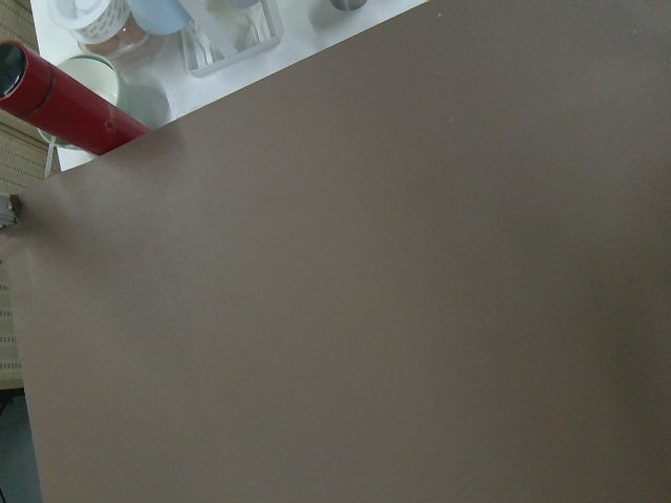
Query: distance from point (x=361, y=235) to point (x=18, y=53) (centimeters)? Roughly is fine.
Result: My estimate is 36 cm.
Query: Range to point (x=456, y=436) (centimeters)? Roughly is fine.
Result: About 40 cm from the camera.
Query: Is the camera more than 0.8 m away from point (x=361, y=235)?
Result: no
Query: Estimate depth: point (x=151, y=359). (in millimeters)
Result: It's about 488 mm away.
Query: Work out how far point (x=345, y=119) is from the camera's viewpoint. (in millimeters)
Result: Estimated at 481 mm.
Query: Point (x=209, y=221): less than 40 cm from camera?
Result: no
